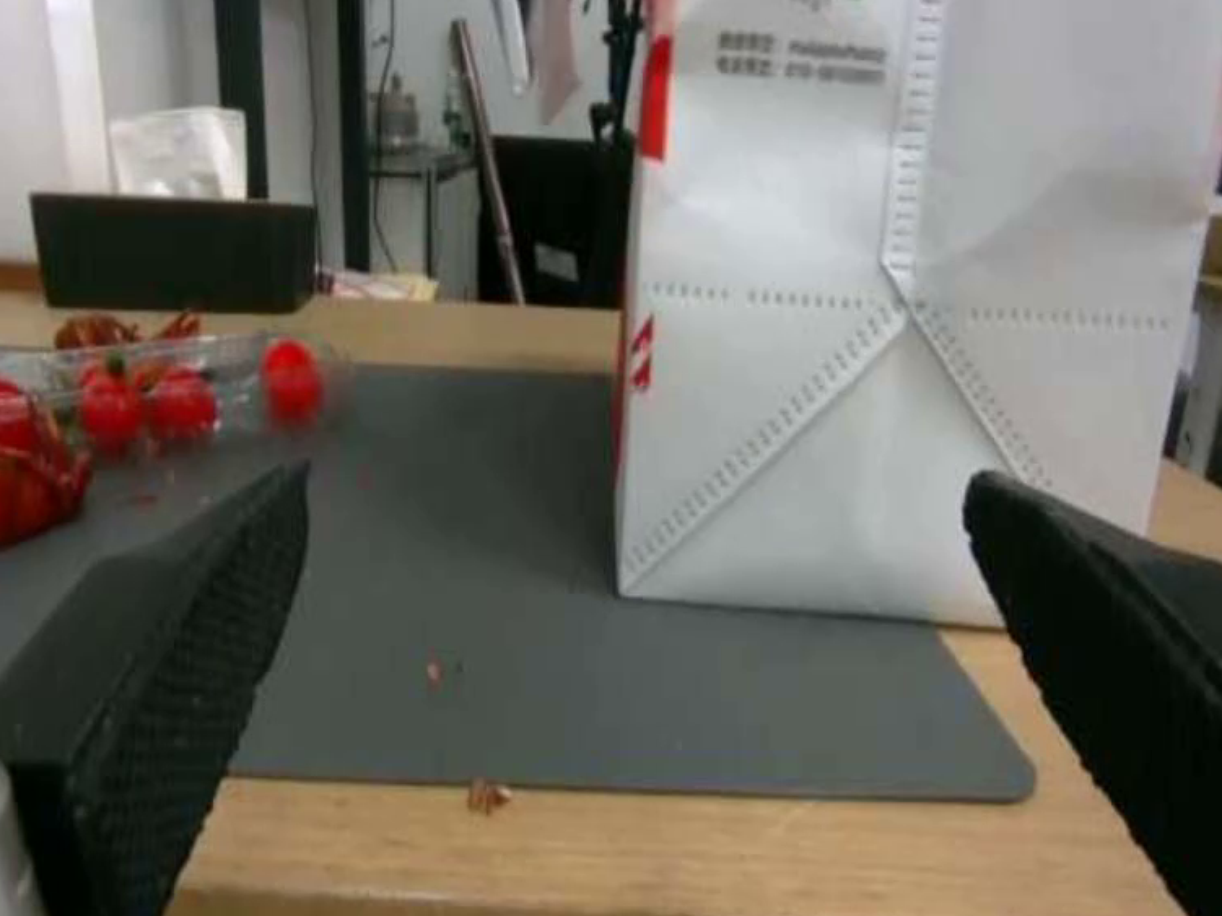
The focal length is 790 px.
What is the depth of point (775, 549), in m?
0.306
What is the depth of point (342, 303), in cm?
79.9
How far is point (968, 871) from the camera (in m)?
0.200
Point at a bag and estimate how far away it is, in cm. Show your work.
Pixel: (923, 272)
Opposite edges: (632, 208), (1201, 251)
Apparent size = sqrt((1201 - 632)**2 + (251 - 208)**2) = 571 px
Real size ~ 19.6 cm
Depth = focal length * real size / apparent size = 790 * 19.6 / 571 = 27.1 cm
